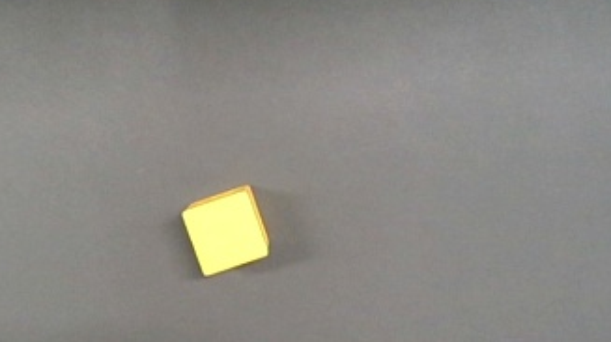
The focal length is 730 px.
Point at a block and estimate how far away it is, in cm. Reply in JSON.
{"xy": [225, 225], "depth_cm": 51.8}
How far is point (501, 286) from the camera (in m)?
0.568
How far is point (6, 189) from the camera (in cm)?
57.2
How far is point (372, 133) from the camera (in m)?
0.558
